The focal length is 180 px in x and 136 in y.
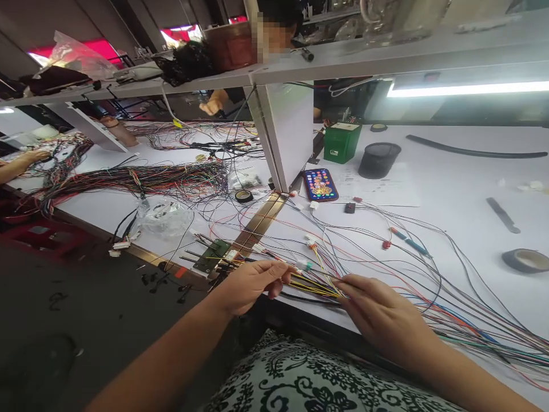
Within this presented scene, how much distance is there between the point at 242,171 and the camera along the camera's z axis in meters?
0.628

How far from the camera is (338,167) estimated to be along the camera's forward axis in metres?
0.601

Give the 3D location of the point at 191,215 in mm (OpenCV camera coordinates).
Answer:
(-245, 36, 532)

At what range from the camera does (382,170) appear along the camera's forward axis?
50.9cm

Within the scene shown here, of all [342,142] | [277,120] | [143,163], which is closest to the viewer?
[277,120]

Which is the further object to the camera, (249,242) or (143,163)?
(143,163)

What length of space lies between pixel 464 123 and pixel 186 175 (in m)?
1.479

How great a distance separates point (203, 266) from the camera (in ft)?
1.377

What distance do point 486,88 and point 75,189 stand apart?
1.256 metres

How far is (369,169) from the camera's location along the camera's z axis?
516mm

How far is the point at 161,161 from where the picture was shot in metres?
0.815

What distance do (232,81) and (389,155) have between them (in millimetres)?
432

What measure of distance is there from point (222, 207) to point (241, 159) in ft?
0.954

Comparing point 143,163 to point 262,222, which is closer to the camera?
point 262,222

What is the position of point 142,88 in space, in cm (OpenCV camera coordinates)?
(-29.9, -35.7, 39.9)

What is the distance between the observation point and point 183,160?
30.37 inches

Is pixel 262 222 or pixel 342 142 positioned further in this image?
pixel 342 142

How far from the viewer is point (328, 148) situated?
579 millimetres

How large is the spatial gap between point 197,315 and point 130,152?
3.812ft

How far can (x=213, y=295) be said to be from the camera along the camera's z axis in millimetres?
250

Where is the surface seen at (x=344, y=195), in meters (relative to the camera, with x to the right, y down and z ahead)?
(0.194, -0.039, 0.501)

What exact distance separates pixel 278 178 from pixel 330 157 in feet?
0.808

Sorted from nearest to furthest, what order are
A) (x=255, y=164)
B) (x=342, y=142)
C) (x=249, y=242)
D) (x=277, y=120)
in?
1. (x=277, y=120)
2. (x=249, y=242)
3. (x=342, y=142)
4. (x=255, y=164)
